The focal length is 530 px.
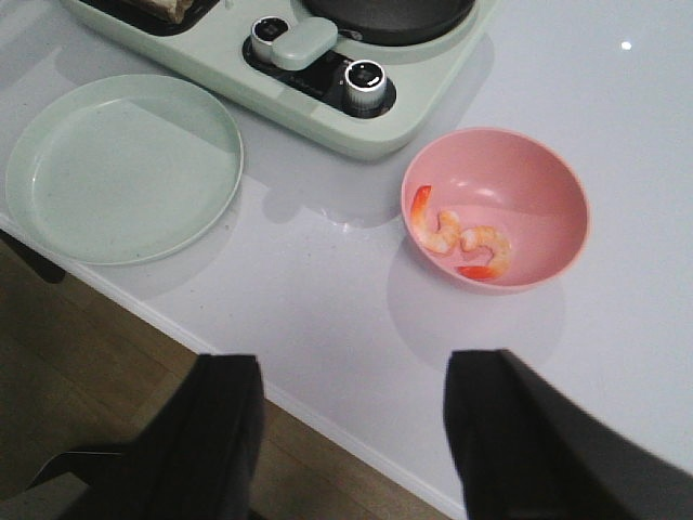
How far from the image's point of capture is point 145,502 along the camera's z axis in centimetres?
7.4

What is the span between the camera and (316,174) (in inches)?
17.89

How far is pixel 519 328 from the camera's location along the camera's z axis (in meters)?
0.402

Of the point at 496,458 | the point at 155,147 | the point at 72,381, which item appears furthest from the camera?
the point at 72,381

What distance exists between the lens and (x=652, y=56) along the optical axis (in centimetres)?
52.4

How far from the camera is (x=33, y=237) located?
1.335ft

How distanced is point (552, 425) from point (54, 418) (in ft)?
3.987

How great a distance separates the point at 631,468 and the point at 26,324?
1.324 m

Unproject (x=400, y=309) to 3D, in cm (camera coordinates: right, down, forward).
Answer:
(4.3, 4.7, 40.6)

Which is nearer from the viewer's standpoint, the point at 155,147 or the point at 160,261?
the point at 160,261

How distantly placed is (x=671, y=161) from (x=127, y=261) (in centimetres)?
46.0

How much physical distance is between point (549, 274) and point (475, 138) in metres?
0.117

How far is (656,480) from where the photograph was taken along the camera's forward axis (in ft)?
0.231

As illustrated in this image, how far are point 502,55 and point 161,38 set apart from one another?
0.313 m

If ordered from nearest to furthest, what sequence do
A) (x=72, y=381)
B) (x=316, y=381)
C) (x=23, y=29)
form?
(x=316, y=381), (x=23, y=29), (x=72, y=381)

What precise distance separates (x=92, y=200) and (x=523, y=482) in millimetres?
426

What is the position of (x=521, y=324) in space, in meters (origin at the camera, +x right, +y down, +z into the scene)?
(0.134, 0.058, 0.403)

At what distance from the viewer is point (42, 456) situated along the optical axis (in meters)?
1.054

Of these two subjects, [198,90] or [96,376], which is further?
[96,376]

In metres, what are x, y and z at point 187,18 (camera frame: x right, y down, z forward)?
(-0.129, -0.189, 0.445)

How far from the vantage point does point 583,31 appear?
1.759 ft

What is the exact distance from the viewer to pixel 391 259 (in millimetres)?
425

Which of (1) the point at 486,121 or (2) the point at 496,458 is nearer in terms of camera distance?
(2) the point at 496,458
